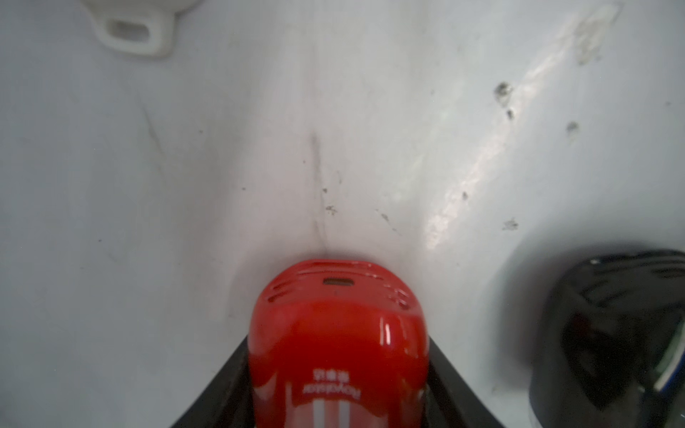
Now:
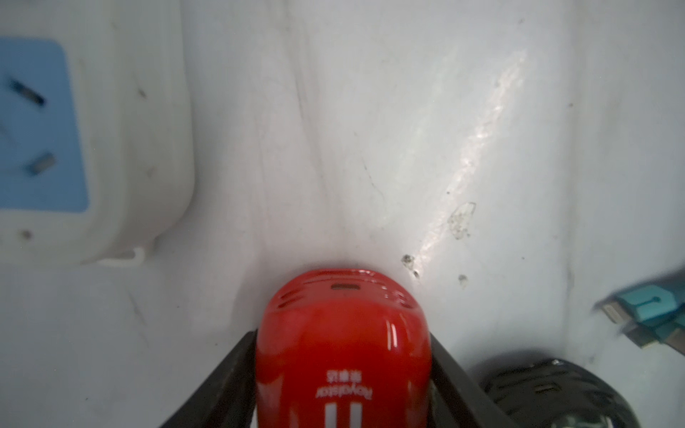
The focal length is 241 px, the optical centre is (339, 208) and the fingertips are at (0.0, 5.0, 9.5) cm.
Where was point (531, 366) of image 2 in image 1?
[634, 255]
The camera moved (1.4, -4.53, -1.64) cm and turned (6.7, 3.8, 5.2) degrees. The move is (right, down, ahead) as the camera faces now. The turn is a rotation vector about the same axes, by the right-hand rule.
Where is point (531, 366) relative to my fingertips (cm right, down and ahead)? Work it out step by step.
Match in image 1: (634, 255)
Lens distortion: small
Without the rotation = (634, 255) rotated by (-6.7, -3.8, -5.2) degrees = (607, 255)
Parallax in y = 255 − 366 = -111 px
Pixels from centre = 255 − 208 = 47 px
Depth = (focal length × move down − pixels from centre × move ahead) ÷ parallax = (241 × (-4.53) − 47 × (-1.64)) ÷ (-111) = (-1091.73 − (-77.08)) ÷ (-111) = -1014.65 ÷ (-111) = 9.1 cm
Right of the camera ≈ 7.3 cm
Down from the camera ≈ 5.6 cm
Offset = (right, down, depth) − fingertips = (7.3, 5.6, 9.1) − (0.0, 5.0, 9.5) = (7.3, 0.6, -0.4) cm
Between the fingers? no
